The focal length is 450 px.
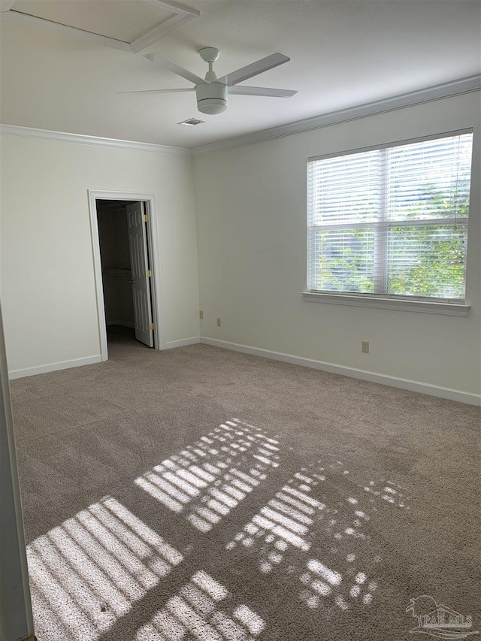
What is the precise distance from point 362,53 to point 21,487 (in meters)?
3.50

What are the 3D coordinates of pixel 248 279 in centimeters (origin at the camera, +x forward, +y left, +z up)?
(567, -10, 51)

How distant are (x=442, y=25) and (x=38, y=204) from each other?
13.3 feet

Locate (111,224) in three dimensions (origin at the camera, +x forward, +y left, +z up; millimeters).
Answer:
(7773, 2223, 1659)

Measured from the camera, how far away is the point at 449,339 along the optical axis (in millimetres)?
3920

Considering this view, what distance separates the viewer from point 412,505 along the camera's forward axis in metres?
2.48

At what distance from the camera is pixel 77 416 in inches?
152

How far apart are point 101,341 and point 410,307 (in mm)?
3586

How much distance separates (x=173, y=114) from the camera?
4227 mm

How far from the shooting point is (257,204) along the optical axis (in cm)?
536

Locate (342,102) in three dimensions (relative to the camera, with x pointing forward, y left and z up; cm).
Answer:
(409, -92, 198)

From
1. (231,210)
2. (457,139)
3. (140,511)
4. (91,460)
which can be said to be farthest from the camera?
(231,210)

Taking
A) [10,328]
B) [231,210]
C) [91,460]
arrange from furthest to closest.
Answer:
1. [231,210]
2. [10,328]
3. [91,460]

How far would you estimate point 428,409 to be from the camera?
3.79 metres

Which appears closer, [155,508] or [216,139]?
[155,508]

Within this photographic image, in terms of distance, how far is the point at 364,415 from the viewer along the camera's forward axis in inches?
147

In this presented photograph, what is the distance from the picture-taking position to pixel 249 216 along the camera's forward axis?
5.47 meters

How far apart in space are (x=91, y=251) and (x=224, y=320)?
193cm

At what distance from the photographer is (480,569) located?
200 centimetres

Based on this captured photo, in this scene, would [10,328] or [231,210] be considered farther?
[231,210]

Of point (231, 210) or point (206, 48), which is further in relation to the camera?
point (231, 210)

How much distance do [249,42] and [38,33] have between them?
1.20 meters

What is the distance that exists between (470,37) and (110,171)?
3.97 metres
